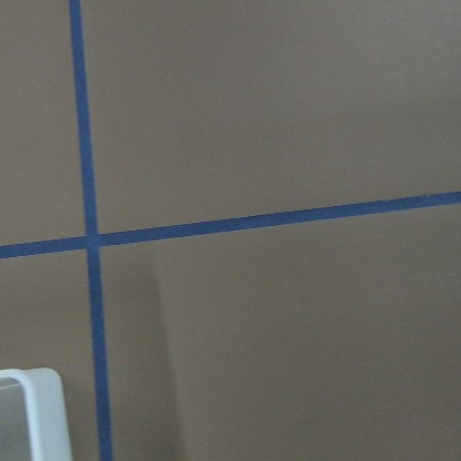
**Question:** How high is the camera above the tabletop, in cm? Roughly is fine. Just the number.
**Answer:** 40

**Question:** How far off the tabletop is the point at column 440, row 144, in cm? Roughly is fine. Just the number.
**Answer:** 0

